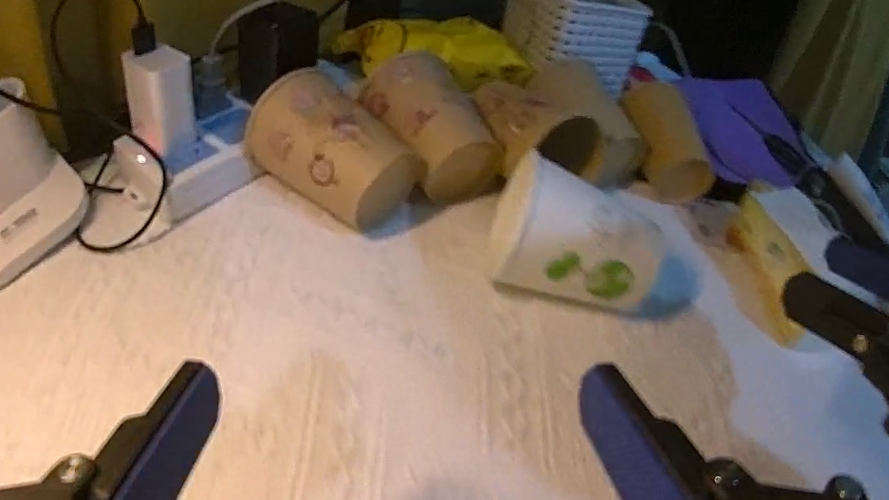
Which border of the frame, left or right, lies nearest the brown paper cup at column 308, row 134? left
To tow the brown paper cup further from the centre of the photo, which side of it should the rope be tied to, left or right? left
